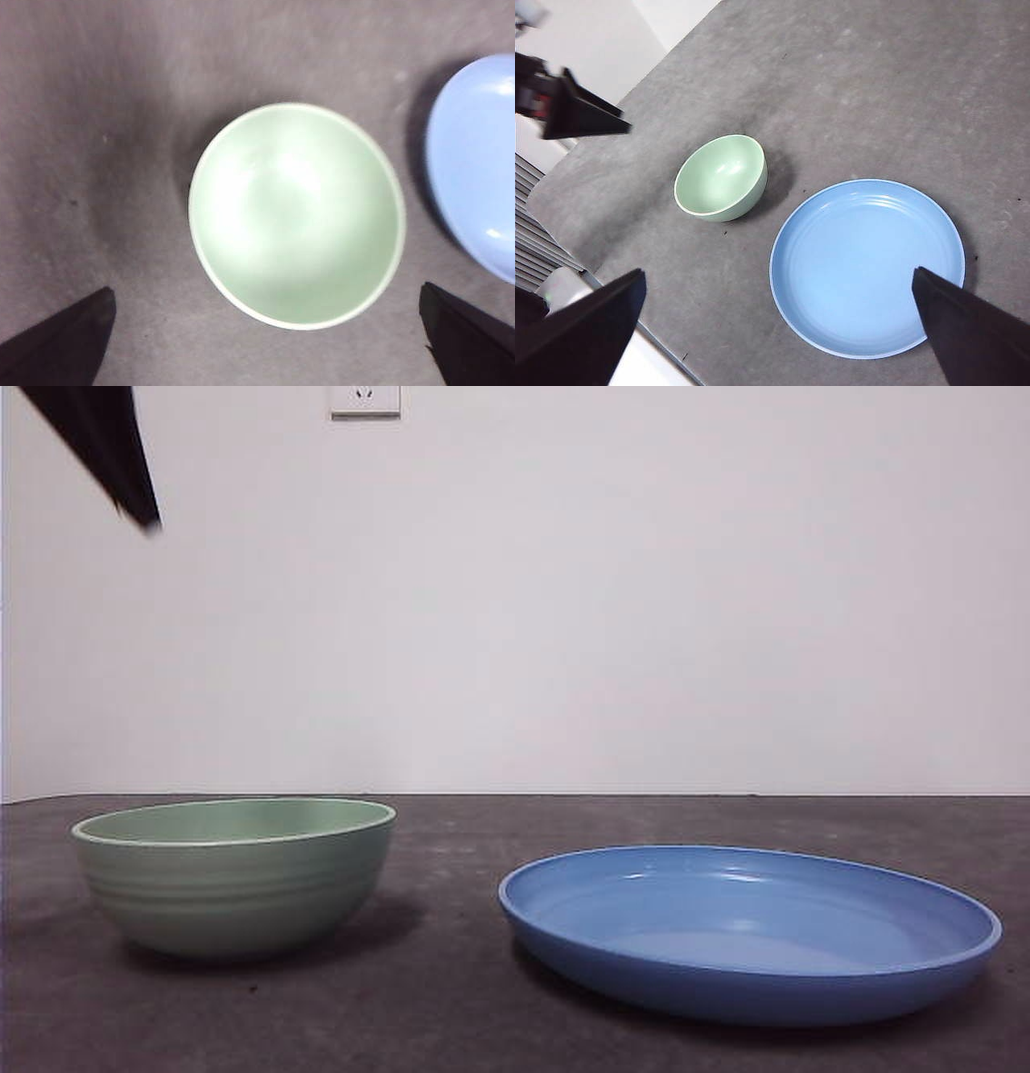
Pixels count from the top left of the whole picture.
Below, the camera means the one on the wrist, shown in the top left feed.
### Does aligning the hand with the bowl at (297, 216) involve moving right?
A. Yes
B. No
A.

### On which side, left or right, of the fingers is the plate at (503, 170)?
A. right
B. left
A.

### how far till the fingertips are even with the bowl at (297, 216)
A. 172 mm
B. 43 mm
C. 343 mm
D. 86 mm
A.

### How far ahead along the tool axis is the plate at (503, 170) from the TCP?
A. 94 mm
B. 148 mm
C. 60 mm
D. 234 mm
D.

